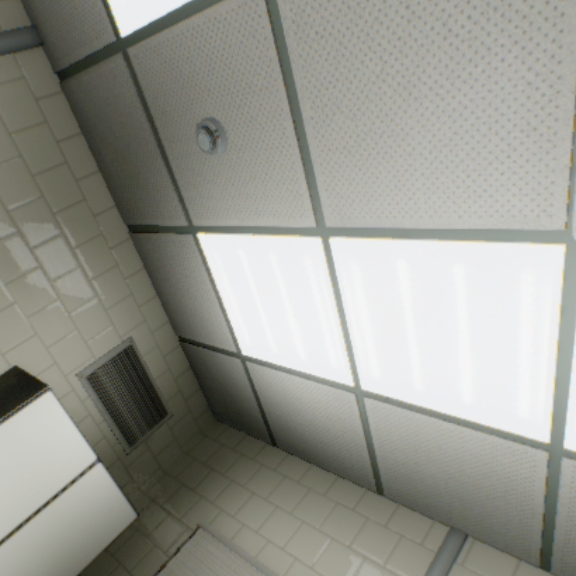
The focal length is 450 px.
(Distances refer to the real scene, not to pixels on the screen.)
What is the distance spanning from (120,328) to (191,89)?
6.11 feet

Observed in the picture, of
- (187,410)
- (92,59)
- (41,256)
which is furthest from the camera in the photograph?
(187,410)

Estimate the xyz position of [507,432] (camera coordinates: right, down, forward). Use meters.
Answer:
(1.02, 0.69, 2.12)

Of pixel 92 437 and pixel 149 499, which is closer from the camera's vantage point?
pixel 92 437

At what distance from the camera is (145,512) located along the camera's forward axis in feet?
11.2

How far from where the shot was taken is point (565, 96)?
141cm

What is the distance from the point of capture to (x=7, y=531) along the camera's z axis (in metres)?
2.27

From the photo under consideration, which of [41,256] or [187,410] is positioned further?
[187,410]

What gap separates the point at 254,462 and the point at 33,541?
1.74 metres

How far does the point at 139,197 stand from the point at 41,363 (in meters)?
1.31

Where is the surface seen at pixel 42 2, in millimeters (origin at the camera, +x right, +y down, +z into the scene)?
(-1370, -1562, 2631)

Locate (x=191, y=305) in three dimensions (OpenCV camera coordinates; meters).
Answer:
(-0.73, 0.15, 3.34)

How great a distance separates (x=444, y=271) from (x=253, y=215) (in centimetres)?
103

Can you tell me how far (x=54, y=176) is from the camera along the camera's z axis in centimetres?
294

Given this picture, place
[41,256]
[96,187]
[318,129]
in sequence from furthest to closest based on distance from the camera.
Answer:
[96,187], [41,256], [318,129]

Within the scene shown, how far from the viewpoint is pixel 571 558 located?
224 cm

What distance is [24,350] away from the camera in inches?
112

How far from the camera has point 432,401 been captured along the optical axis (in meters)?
2.30

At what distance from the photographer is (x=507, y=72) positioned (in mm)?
1464

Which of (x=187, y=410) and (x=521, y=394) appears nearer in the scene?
(x=521, y=394)

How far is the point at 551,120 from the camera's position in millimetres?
1451

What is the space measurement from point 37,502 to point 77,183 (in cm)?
206

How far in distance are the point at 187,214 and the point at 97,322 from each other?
113 cm
